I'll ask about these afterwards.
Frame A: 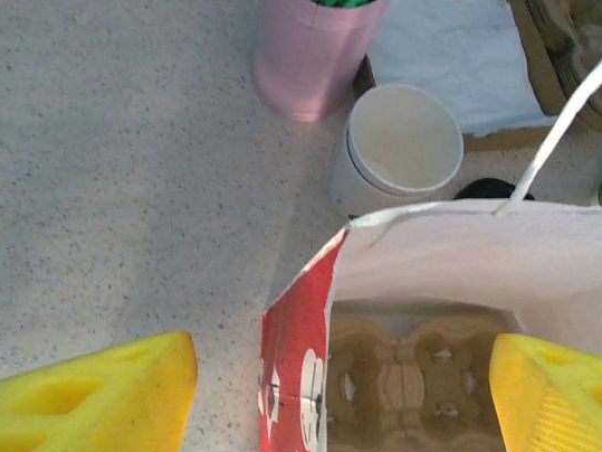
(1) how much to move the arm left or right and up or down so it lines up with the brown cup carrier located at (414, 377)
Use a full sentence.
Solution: Getting the TCP in line with the brown cup carrier located at (414, 377) takes 58 mm right and 212 mm down.
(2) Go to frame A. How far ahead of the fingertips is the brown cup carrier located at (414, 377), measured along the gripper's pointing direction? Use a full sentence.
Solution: For the fingertips to be even with the brown cup carrier located at (414, 377), the arm must advance 176 mm.
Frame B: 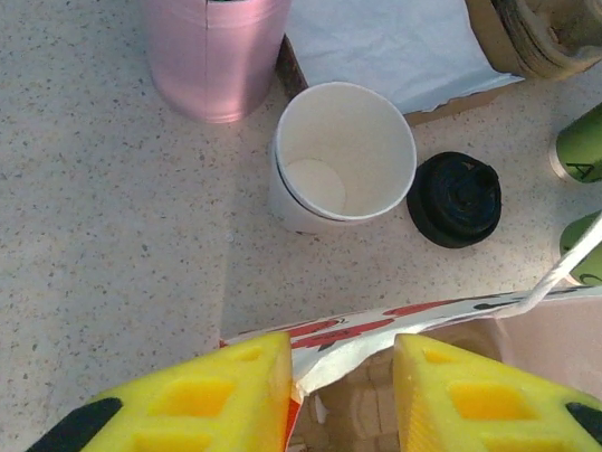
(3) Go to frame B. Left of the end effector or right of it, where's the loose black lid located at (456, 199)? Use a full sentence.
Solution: Measured against the claw, the loose black lid located at (456, 199) lies right.
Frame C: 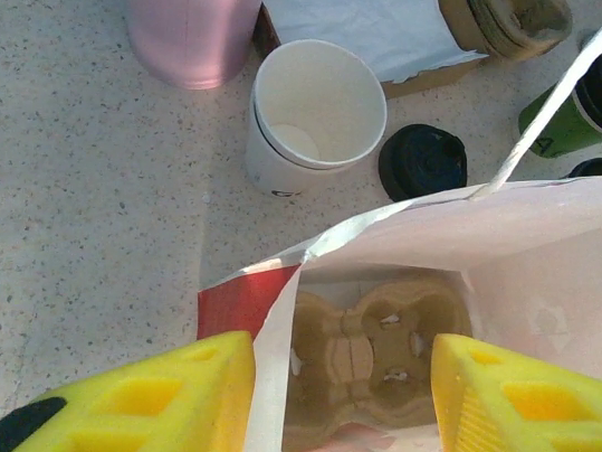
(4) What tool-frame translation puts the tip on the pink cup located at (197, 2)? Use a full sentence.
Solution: Relative to the jaws and in their own frame, the pink cup located at (197, 2) is 95 mm left, 58 mm up and 235 mm forward.
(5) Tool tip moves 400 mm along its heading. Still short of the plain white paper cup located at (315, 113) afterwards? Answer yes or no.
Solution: no
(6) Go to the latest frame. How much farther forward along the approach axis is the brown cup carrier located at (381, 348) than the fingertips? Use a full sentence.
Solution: For the fingertips to be even with the brown cup carrier located at (381, 348), the arm must advance 191 mm.
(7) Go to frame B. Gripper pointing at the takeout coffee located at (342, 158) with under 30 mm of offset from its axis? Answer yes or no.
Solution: no
